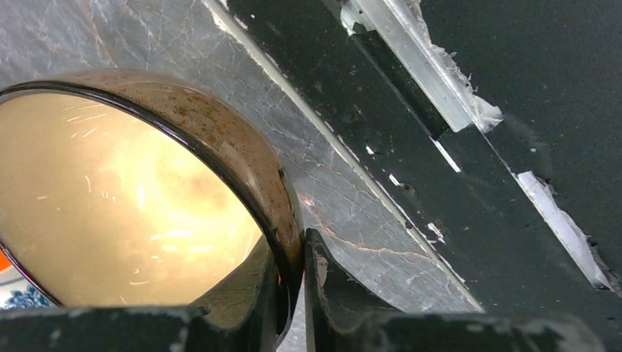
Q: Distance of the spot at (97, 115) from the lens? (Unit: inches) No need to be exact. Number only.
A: 5
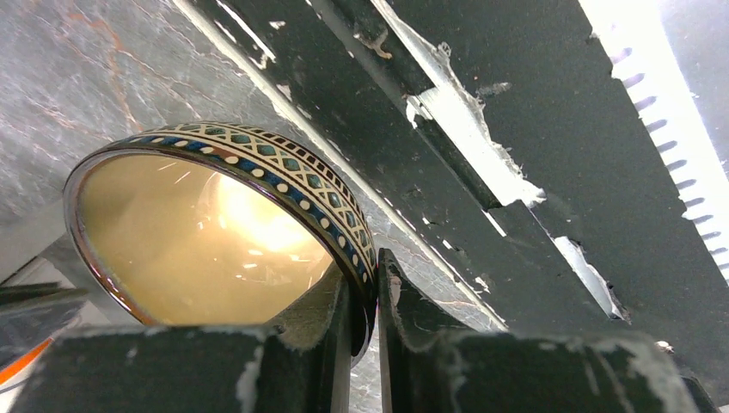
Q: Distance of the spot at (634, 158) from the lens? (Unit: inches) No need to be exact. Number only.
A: 6
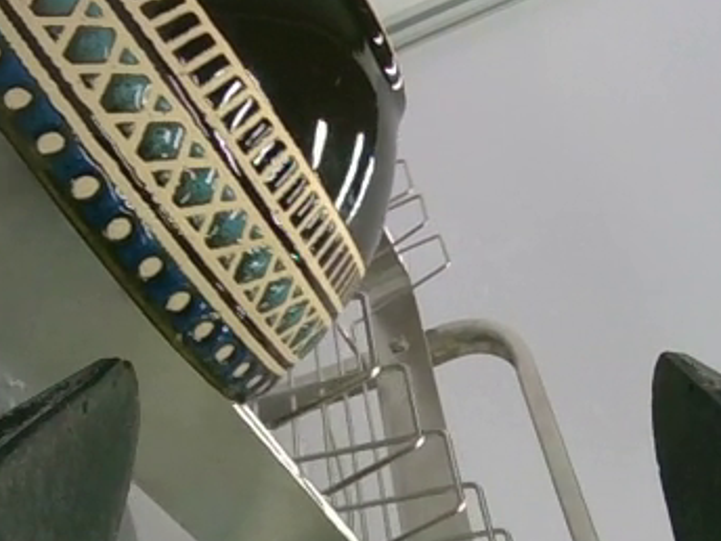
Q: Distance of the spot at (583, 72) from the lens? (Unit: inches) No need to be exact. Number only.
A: 35
